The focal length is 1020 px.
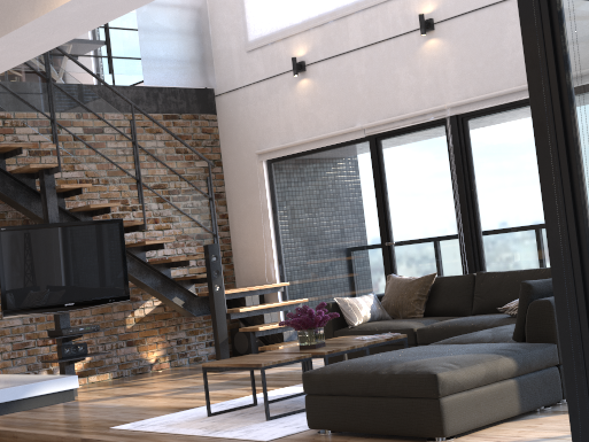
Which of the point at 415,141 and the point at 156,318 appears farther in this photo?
the point at 156,318

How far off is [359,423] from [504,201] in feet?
12.4

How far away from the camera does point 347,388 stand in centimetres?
529

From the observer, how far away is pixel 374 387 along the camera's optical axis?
5135 millimetres

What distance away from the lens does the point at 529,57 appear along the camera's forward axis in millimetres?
3877

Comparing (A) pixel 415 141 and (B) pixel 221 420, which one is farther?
(A) pixel 415 141

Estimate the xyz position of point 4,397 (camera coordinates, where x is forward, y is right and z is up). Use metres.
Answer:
(2.76, -0.77, -0.47)

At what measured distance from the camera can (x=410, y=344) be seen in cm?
768

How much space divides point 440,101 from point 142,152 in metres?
2.78

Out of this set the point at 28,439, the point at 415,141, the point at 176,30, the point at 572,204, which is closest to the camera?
the point at 572,204

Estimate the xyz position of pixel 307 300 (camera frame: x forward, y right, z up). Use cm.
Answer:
(1035, 13, -80)

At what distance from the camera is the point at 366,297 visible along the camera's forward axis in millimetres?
8424

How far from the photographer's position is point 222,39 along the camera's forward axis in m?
11.2

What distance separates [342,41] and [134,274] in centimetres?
300

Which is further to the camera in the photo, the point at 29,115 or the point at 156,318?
the point at 156,318

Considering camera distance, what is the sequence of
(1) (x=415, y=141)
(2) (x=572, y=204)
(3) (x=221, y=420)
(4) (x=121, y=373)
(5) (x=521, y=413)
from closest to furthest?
(2) (x=572, y=204) < (5) (x=521, y=413) < (3) (x=221, y=420) < (1) (x=415, y=141) < (4) (x=121, y=373)

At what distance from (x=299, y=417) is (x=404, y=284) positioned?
8.23 feet

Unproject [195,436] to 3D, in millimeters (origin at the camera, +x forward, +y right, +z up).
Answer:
(5990, -575, -1261)

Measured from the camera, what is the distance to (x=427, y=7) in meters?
8.92

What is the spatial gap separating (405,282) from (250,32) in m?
3.67

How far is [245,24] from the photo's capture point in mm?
10828

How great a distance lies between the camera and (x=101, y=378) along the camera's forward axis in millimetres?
10063

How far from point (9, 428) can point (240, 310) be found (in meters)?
2.91
